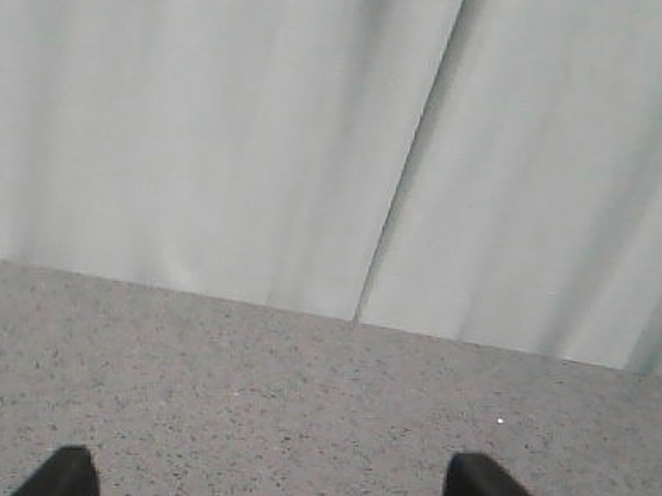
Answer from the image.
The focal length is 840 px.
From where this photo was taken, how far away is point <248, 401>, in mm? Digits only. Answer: 505
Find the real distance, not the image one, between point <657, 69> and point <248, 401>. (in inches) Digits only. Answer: 15.5
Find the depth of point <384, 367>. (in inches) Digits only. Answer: 23.7
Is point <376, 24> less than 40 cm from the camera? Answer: No
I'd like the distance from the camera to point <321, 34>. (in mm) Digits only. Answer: 547
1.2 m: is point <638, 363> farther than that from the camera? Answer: No
